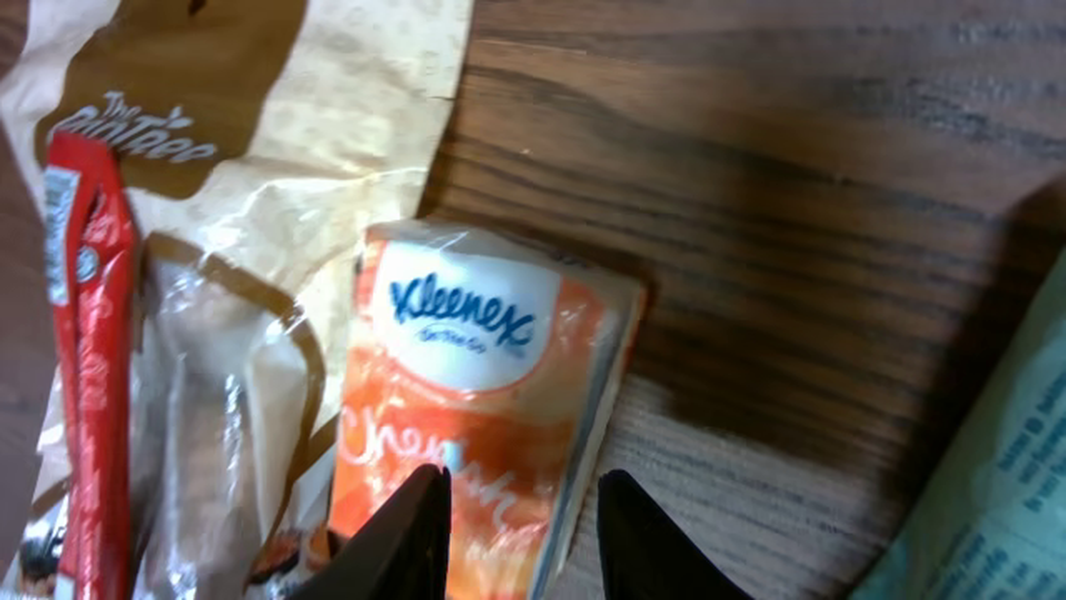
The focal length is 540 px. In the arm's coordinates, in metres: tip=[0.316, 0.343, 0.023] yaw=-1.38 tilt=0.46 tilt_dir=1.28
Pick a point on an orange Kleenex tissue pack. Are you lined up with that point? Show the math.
Orange Kleenex tissue pack: pixel (493, 327)
Going straight down, the gripper lands at: (535, 485)
Offset right in the picture ≈ -0.006 m
Offset up in the picture ≈ 0.030 m
Picture right, in the arm's axes = (cos(yaw), sin(yaw)) = (cos(-1.38), sin(-1.38)) = (0.190, -0.982)
Picture up, in the arm's axes = (-sin(yaw), cos(yaw)) = (0.982, 0.190)
Move = offset right × picture right + offset up × picture up = -0.006 × (0.190, -0.982) + 0.030 × (0.982, 0.190) = (0.028, 0.012) m
Target = tip + move = (0.316, 0.343) + (0.028, 0.012) = (0.344, 0.355) m
Distance to move = √(0.028² + 0.012²) = 0.030 m
Lined up (within 0.02 m)? 0.030 ≥ 0.02, so no
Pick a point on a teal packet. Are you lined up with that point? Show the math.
Teal packet: pixel (978, 547)
Going straight down, the gripper lands at: (535, 485)
Offset right in the picture ≈ 0.064 m
Offset up in the picture ≈ 0.008 m, ignoring height (the point only appears below the landing spot because of the viewpoint)
Picture right, in the arm's axes = (cos(yaw), sin(yaw)) = (cos(-1.38), sin(-1.38)) = (0.190, -0.982)
Picture up, in the arm's axes = (-sin(yaw), cos(yaw)) = (0.982, 0.190)
Move = offset right × picture right + offset up × picture up = 0.064 × (0.190, -0.982) + 0.008 × (0.982, 0.190) = (0.020, -0.061) m
Target = tip + move = (0.316, 0.343) + (0.020, -0.061) = (0.336, 0.282) m
Distance to move = √(0.020² + (-0.061)²) = 0.064 m
Lined up (within 0.02 m)? 0.064 ≥ 0.02, so no
